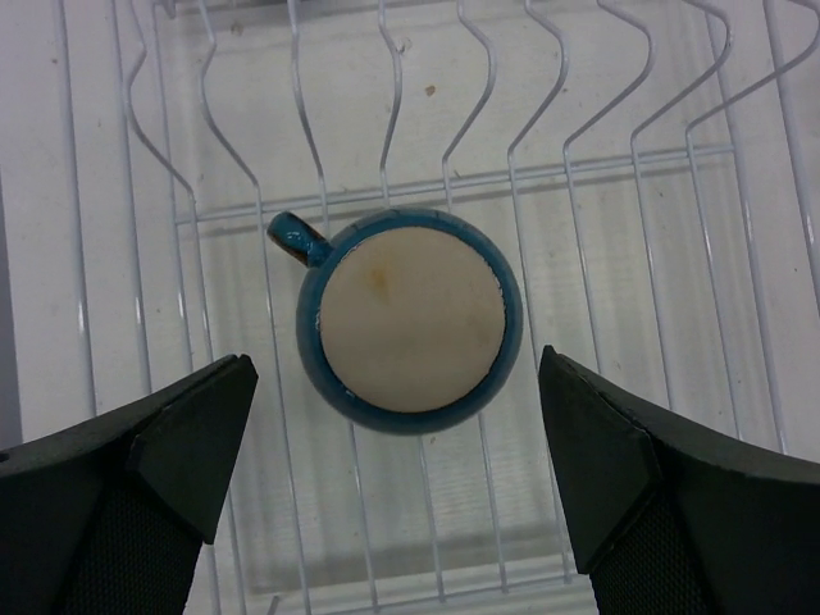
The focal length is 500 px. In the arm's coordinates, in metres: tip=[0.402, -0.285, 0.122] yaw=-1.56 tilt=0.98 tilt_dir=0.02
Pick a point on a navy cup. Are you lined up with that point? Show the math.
Navy cup: at (408, 327)
Spot straight below the gripper: (392, 392)
Offset right in the picture ≈ 0.004 m
Offset up in the picture ≈ 0.022 m
Picture right, in the arm's axes = (cos(yaw), sin(yaw)) = (cos(-1.56), sin(-1.56)) = (0.011, -1.000)
Picture up, in the arm's axes = (-sin(yaw), cos(yaw)) = (1.000, 0.011)
Move = offset right × picture right + offset up × picture up = 0.004 × (0.011, -1.000) + 0.022 × (1.000, 0.011) = (0.022, -0.004) m
Target = tip + move = (0.402, -0.285) + (0.022, -0.004) = (0.424, -0.289) m
Distance to move = √(0.022² + (-0.004)²) = 0.022 m
Lined up (within 0.02 m)? 0.022 ≥ 0.02, so no
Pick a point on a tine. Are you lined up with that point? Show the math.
Tine: at (390, 127)
Spot straight below the gripper: (392, 392)
Offset right in the picture ≈ -0.007 m
Offset up in the picture ≈ 0.135 m
Picture right, in the arm's axes = (cos(yaw), sin(yaw)) = (cos(-1.56), sin(-1.56)) = (0.011, -1.000)
Picture up, in the arm's axes = (-sin(yaw), cos(yaw)) = (1.000, 0.011)
Move = offset right × picture right + offset up × picture up = -0.007 × (0.011, -1.000) + 0.135 × (1.000, 0.011) = (0.135, 0.008) m
Target = tip + move = (0.402, -0.285) + (0.135, 0.008) = (0.537, -0.277) m
Distance to move = √(0.135² + 0.008²) = 0.135 m
Lined up (within 0.02 m)? 0.135 ≥ 0.02, so no
